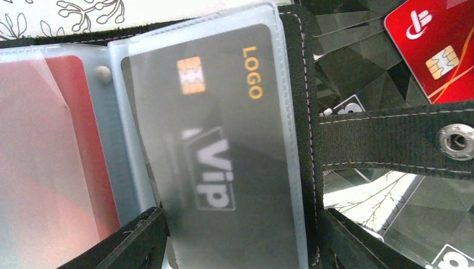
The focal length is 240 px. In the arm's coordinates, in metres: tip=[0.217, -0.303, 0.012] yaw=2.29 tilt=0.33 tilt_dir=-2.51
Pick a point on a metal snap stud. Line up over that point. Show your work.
Metal snap stud: pixel (456, 134)
Where the gripper would land: (242, 221)
Offset right in the picture ≈ 0.059 m
Offset up in the picture ≈ 0.036 m
Picture right, in the arm's axes = (cos(yaw), sin(yaw)) = (cos(2.29), sin(2.29)) = (-0.659, 0.752)
Picture up, in the arm's axes = (-sin(yaw), cos(yaw)) = (-0.752, -0.659)
Move = offset right * picture right + offset up * picture up = 0.059 * (-0.659, 0.752) + 0.036 * (-0.752, -0.659) = (-0.066, 0.021) m
Goal = tip + move = (0.217, -0.303) + (-0.066, 0.021) = (0.151, -0.282) m
Distance to move = sqrt((-0.066)^2 + 0.021^2) = 0.069 m
Lined up before the move (within 0.02 m)? 0.069 >= 0.02, so no
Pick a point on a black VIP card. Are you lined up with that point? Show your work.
Black VIP card: pixel (201, 81)
Where the gripper would land: (242, 221)
Offset right in the picture ≈ -0.013 m
Offset up in the picture ≈ 0.053 m
Picture right, in the arm's axes = (cos(yaw), sin(yaw)) = (cos(2.29), sin(2.29)) = (-0.659, 0.752)
Picture up, in the arm's axes = (-sin(yaw), cos(yaw)) = (-0.752, -0.659)
Move = offset right * picture right + offset up * picture up = -0.013 * (-0.659, 0.752) + 0.053 * (-0.752, -0.659) = (-0.031, -0.045) m
Goal = tip + move = (0.217, -0.303) + (-0.031, -0.045) = (0.186, -0.348) m
Distance to move = sqrt((-0.031)^2 + (-0.045)^2) = 0.055 m
Lined up (within 0.02 m)? 0.055 >= 0.02, so no
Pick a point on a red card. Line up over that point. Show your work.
Red card: pixel (430, 24)
Where the gripper would land: (242, 221)
Offset right in the picture ≈ 0.070 m
Offset up in the picture ≈ 0.073 m
Picture right, in the arm's axes = (cos(yaw), sin(yaw)) = (cos(2.29), sin(2.29)) = (-0.659, 0.752)
Picture up, in the arm's axes = (-sin(yaw), cos(yaw)) = (-0.752, -0.659)
Move = offset right * picture right + offset up * picture up = 0.070 * (-0.659, 0.752) + 0.073 * (-0.752, -0.659) = (-0.101, 0.005) m
Goal = tip + move = (0.217, -0.303) + (-0.101, 0.005) = (0.116, -0.298) m
Distance to move = sqrt((-0.101)^2 + 0.005^2) = 0.101 m
Lined up before the move (within 0.02 m)? 0.101 >= 0.02, so no
